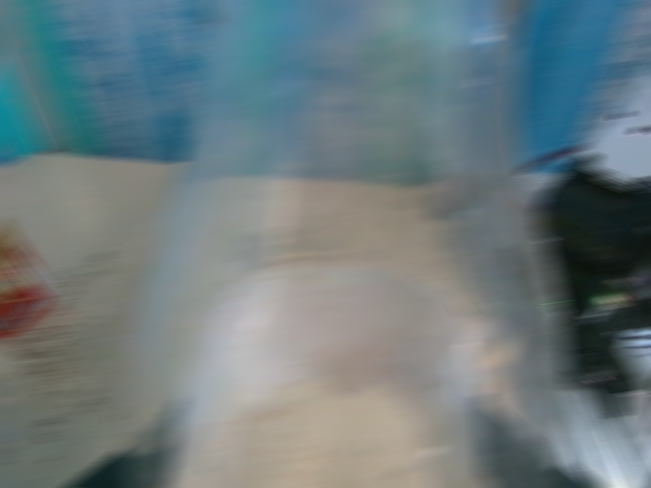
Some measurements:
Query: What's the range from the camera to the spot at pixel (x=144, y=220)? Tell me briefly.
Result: Somewhere near 0.512 m.
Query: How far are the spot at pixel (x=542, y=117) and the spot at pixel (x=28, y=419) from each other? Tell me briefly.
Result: approx 0.693 m
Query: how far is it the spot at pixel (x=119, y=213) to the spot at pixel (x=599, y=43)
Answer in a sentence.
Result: The distance is about 0.670 m.
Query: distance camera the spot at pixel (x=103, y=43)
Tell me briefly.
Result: Approximately 0.610 m.
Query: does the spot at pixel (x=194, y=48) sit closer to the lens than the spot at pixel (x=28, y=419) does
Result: no
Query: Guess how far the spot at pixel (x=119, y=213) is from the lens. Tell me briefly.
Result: About 0.524 m from the camera.
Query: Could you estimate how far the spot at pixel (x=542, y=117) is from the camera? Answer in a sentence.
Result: It's roughly 0.582 m from the lens.
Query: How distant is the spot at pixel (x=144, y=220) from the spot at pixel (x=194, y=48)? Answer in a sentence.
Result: It's about 0.279 m.
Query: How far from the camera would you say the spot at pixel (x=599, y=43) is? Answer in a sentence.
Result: Its depth is about 0.513 m.
